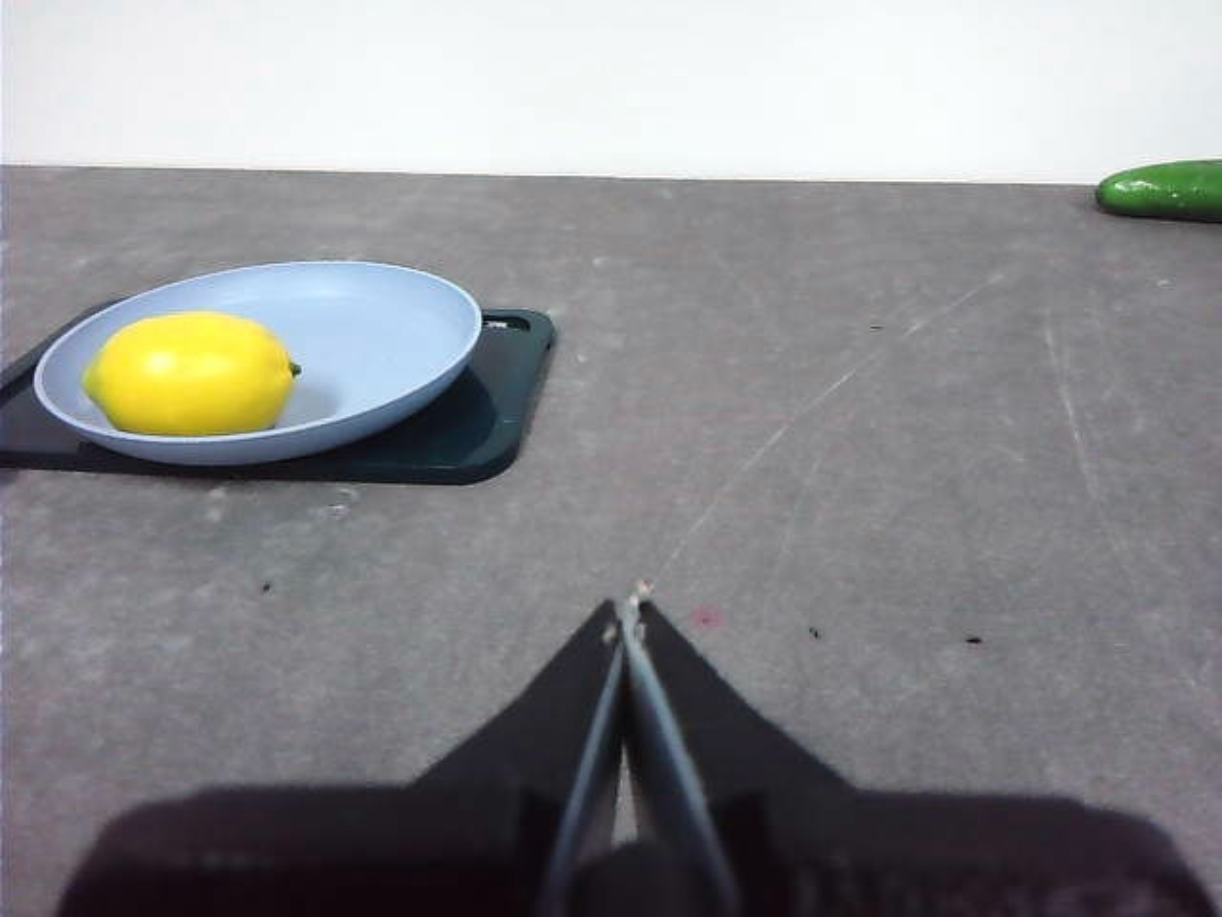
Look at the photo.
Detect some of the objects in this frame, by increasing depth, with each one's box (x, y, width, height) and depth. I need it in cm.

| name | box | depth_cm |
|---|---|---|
| yellow lemon | [82, 311, 218, 125] | 33.7 |
| black tray | [0, 304, 554, 179] | 39.0 |
| light blue plate | [34, 262, 447, 202] | 45.1 |
| green cucumber | [1096, 160, 126, 62] | 61.4 |

